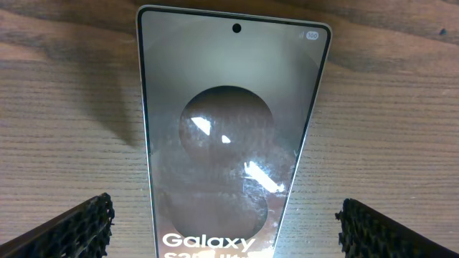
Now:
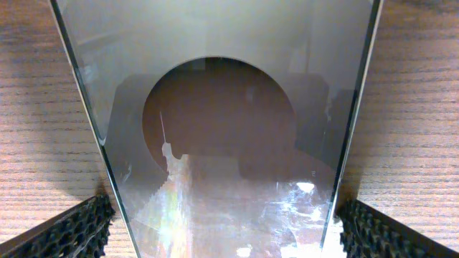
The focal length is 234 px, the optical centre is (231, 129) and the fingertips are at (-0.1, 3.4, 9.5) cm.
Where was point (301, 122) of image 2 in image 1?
[275, 127]
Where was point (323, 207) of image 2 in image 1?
[286, 182]
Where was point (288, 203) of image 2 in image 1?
[265, 178]
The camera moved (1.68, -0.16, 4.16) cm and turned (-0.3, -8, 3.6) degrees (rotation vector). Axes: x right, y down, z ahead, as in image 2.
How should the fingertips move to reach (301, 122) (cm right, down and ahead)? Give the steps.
Match in image 1: (275, 127)
Lens distortion: small
Corrected for the turn = (275, 127) rotated by (0.3, 8, -3.6) degrees = (310, 122)
Disparity in x = 310 - 301 = 9 px, too small to triangulate
Estimated depth ~ 7.5 cm
Right of the camera = (x - centre x) * depth / focal length = (301 - 231) * 7.5 / 234 = 2.2 cm
Down from the camera = (y - centre y) * depth / focal length = (122 - 129) * 7.5 / 234 = -0.2 cm
Offset = (right, down, depth) - fingertips = (2.2, -0.2, 7.5) - (-0.1, 3.4, 9.5) = (2.3, -3.6, -2.0) cm
Between the fingers? no
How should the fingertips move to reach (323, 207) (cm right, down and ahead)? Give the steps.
Match in image 1: (286, 182)
Lens distortion: small
Corrected for the turn = (286, 182) rotated by (0.3, 8, -3.6) degrees = (325, 178)
Disparity in y = 178 - 207 = -29 px
Pixels from centre = 178 - 129 = 49 px
Depth = (focal length * move down - pixels from centre * move ahead) / disparity = (234 * (-0.16) - 49 * 4.16) / (-29) = (-37.44 - 203.84) / (-29) = -241.28 / (-29) = 8.3 cm
Right of the camera = (x - centre x) * depth / focal length = (323 - 231) * 8.3 / 234 = 3.3 cm
Down from the camera = (y - centre y) * depth / focal length = (207 - 129) * 8.3 / 234 = 2.8 cm
Offset = (right, down, depth) - fingertips = (3.3, 2.8, 8.3) - (-0.1, 3.4, 9.5) = (3.4, -0.6, -1.2) cm
Between the fingers? maybe
